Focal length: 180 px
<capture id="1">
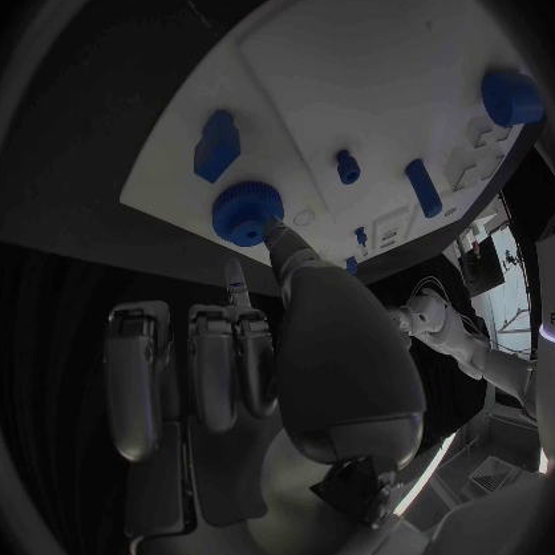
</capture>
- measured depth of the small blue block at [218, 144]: 6.7 cm.
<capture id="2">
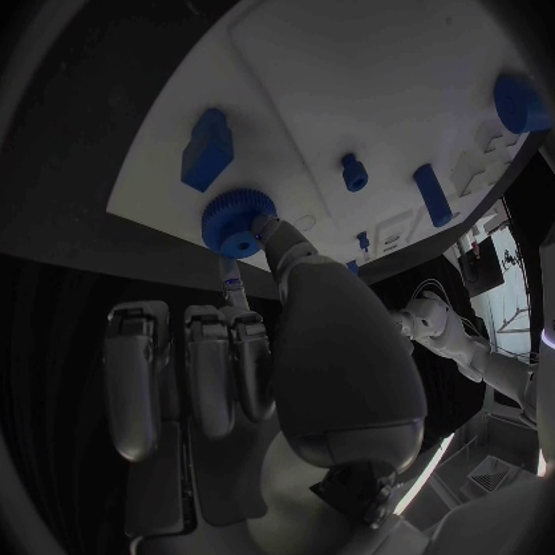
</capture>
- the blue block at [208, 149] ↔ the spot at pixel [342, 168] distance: 8.0 cm.
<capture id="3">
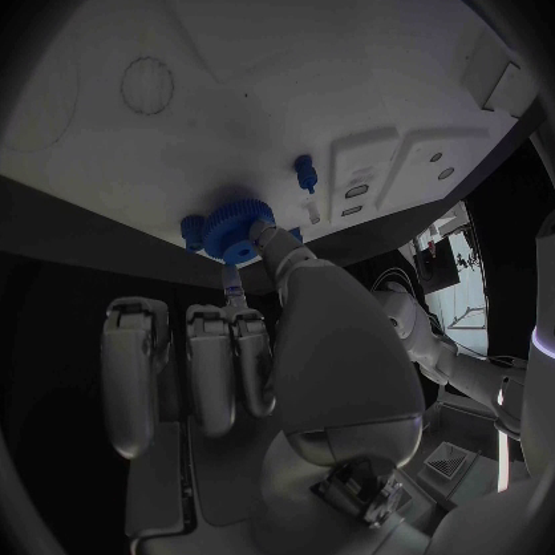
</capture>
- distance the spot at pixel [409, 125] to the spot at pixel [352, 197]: 8.0 cm.
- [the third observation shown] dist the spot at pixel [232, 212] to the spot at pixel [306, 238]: 16.4 cm.
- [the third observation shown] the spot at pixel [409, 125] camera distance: 9.3 cm.
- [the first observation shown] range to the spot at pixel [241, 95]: 7.2 cm.
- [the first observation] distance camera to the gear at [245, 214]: 12.8 cm.
